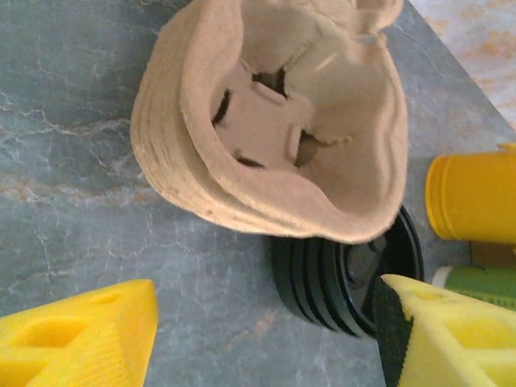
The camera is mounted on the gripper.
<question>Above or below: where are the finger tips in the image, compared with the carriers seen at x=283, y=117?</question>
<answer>Below</answer>
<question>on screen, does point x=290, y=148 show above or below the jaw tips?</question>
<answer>Above</answer>
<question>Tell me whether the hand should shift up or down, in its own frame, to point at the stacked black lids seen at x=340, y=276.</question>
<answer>down</answer>
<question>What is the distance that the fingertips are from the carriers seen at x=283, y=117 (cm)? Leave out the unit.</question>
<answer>11</answer>
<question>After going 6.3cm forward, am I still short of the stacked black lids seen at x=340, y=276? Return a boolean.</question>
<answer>True</answer>
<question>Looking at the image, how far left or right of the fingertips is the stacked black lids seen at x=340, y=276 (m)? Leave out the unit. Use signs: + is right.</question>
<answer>+0.04</answer>
